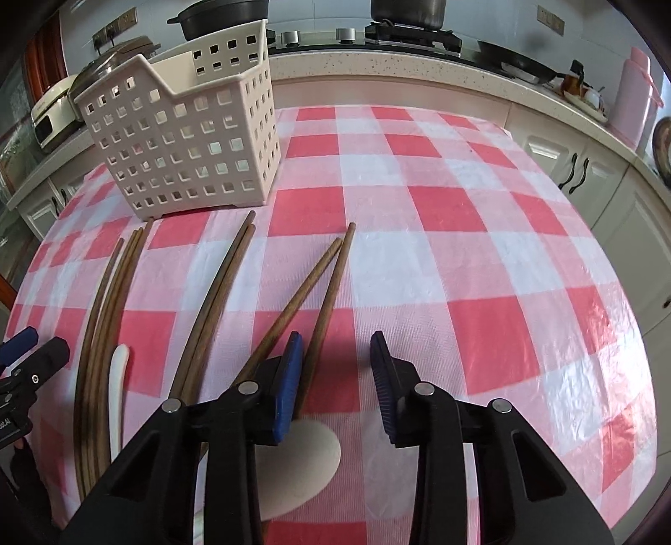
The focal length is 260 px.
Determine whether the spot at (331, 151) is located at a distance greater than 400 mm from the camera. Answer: Nope.
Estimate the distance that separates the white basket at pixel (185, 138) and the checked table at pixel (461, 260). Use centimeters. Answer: 21.1 cm.
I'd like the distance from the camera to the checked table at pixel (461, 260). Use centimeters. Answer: 16.3 cm.
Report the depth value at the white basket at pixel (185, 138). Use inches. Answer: 5.5 in.
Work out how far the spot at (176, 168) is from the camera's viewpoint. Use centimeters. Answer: 15.8 cm.
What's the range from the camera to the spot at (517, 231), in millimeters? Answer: 181 mm.
